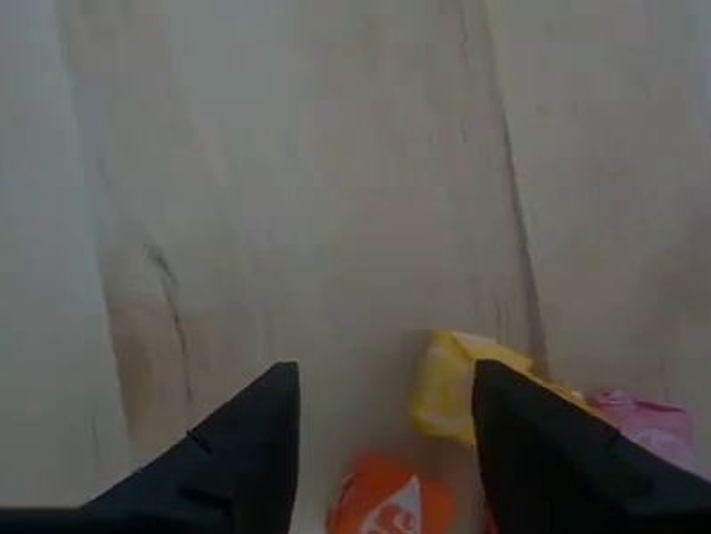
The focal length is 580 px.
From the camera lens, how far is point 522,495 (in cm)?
8.0

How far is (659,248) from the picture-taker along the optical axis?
13.0cm

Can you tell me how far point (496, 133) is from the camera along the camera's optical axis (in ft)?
0.42

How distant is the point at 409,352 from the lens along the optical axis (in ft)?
0.41

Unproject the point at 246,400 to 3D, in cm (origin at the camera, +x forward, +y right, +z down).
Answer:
(8.4, -1.6, 2.0)

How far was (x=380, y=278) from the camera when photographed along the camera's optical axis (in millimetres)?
124

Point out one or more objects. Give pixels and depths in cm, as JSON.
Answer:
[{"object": "small orange square wrapped sweet", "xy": [389, 520], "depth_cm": 11.0}]

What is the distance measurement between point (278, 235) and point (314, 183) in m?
0.01

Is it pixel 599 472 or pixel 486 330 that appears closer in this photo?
pixel 599 472

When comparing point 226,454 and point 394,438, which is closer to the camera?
point 226,454

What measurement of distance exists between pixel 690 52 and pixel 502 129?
0.04m

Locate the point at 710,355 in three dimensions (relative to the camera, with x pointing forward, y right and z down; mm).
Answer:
(130, 77, 19)

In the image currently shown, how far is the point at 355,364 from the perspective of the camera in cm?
12.2

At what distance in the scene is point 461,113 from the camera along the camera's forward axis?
0.13 meters

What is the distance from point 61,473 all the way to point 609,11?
153 millimetres

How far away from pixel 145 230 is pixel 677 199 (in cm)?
11.5

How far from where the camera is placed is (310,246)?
122mm

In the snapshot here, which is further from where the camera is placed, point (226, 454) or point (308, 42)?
point (308, 42)
